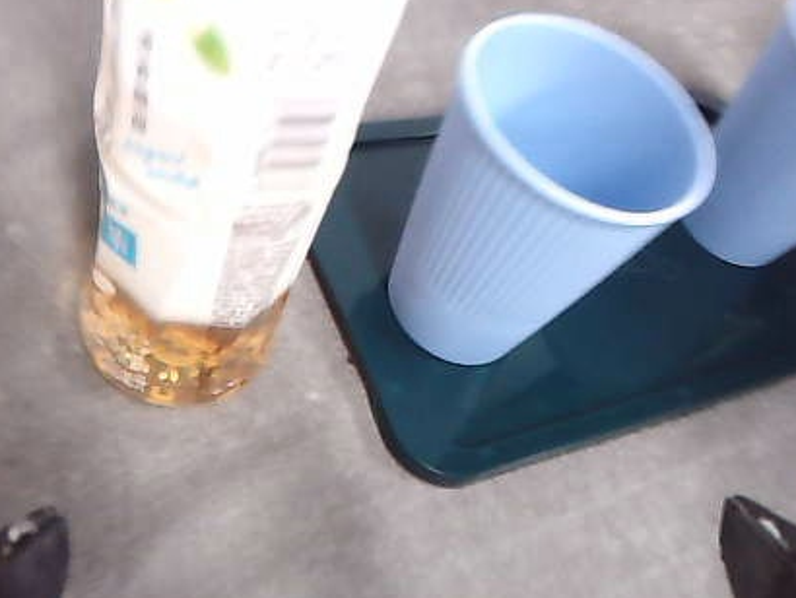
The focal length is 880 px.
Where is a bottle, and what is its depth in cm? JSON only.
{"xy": [191, 111], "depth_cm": 19.2}
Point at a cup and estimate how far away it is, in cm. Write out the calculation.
Pixel: (573, 148)
Edges: (391, 271), (658, 64)
Size in pixels = sqrt((658 - 391)^2 + (271 - 64)^2) = 338 px
Real size: about 11.9 cm
Depth = focal length * real size / size in pixels = 880 * 11.9 / 338 = 31.0 cm
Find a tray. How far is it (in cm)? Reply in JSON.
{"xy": [686, 329], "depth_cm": 39.9}
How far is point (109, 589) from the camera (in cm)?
27.0
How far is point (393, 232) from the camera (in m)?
0.38
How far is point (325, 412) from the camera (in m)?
0.33
